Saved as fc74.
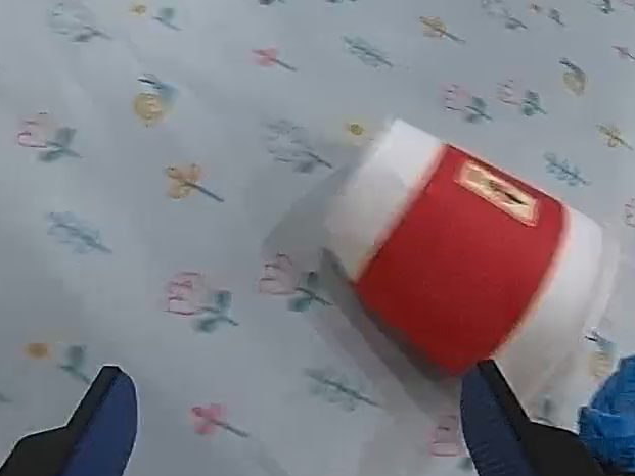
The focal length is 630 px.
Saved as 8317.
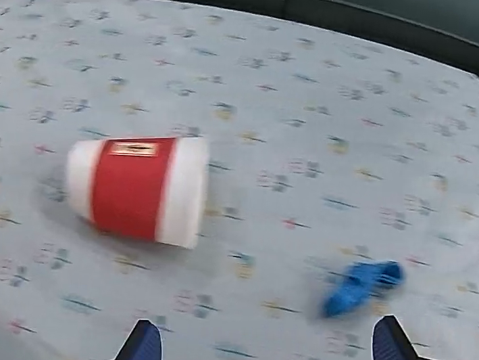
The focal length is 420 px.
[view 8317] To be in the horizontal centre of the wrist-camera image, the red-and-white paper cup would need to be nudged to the right.
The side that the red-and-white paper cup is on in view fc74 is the right.
